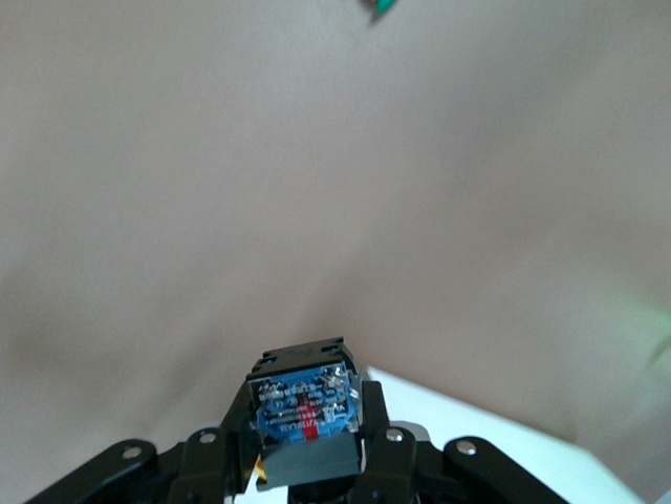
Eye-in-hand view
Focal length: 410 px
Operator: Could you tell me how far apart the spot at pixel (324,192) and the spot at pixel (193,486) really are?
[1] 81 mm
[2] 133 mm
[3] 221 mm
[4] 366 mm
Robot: 4
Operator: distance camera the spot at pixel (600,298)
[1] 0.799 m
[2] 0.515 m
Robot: 2
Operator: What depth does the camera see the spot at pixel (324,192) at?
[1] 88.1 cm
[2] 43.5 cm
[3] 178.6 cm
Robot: 2
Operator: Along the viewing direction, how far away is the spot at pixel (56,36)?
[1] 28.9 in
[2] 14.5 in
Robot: 2
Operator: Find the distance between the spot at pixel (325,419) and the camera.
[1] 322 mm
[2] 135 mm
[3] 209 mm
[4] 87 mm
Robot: 2
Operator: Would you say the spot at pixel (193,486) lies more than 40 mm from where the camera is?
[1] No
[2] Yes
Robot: 2
